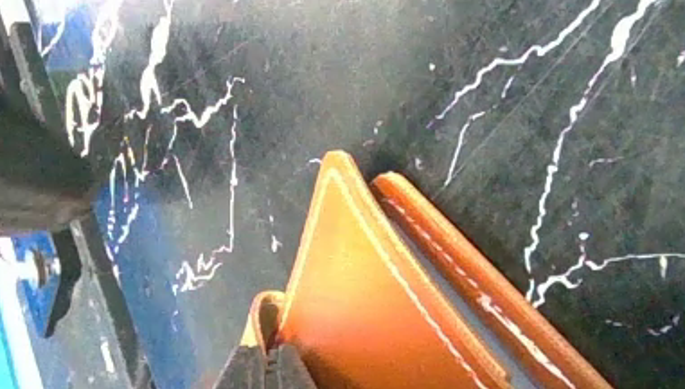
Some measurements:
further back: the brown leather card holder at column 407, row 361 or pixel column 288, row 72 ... pixel column 288, row 72
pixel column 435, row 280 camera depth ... 4.9in
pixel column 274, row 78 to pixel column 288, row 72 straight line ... 0.2in
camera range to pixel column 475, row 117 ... 4.7in
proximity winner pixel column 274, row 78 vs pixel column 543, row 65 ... pixel column 543, row 65
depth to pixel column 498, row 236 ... 4.6in
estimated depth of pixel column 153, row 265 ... 9.3in
